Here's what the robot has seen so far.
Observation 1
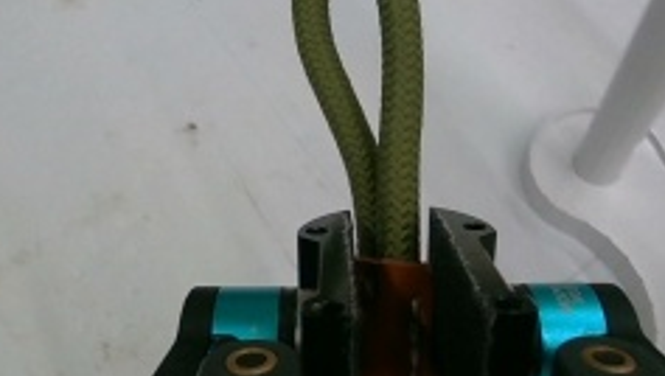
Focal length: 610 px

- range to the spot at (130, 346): 10.1 inches
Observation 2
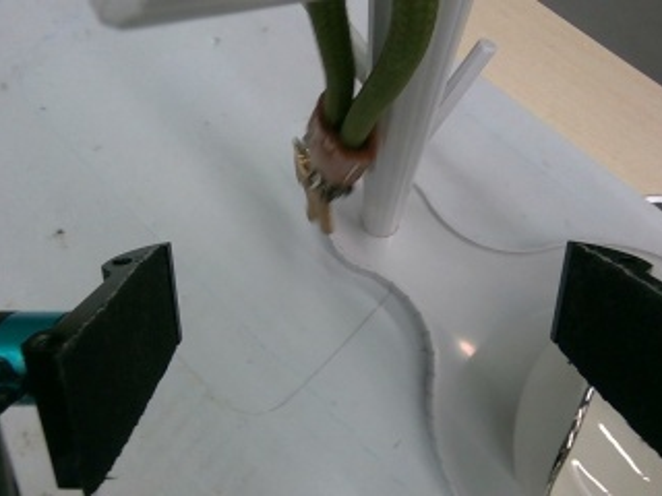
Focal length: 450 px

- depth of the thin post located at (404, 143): 5.9 inches
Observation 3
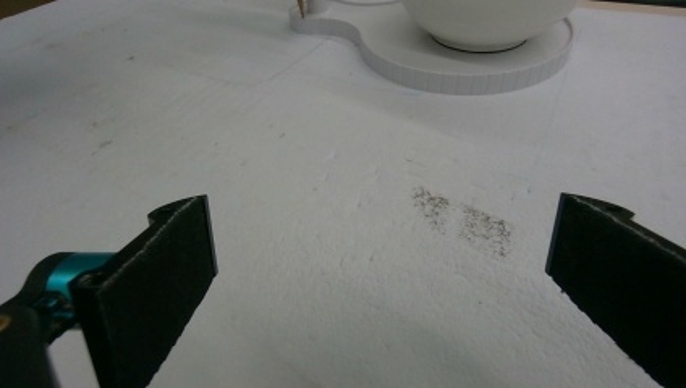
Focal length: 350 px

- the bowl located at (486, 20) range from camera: 8.7 inches
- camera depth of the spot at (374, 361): 5.1 inches
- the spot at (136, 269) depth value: 2.5 inches
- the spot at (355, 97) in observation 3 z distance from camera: 10.0 inches
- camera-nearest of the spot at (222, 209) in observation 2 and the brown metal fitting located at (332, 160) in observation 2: the brown metal fitting located at (332, 160) in observation 2
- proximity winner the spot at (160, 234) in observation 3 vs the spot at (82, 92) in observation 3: the spot at (160, 234) in observation 3
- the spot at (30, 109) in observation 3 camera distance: 11.5 inches
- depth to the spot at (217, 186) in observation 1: 11.4 inches
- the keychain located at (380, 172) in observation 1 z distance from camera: 4.0 inches
